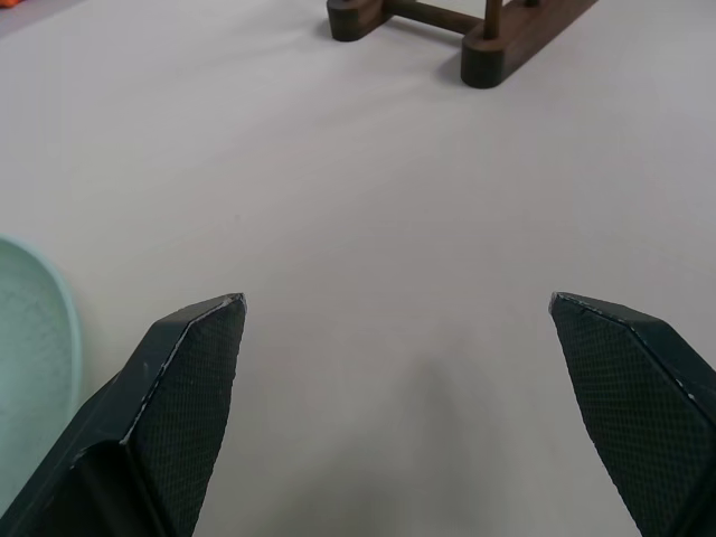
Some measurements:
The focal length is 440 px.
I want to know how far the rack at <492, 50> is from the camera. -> approx. 21.0 cm
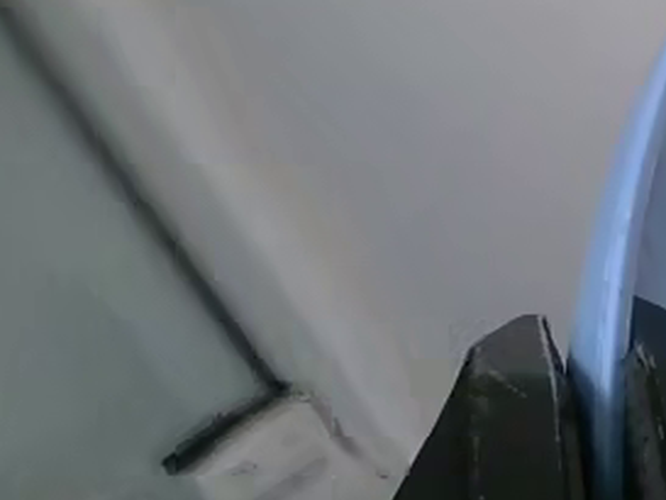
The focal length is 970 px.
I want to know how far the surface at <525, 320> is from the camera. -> approx. 8.1 cm
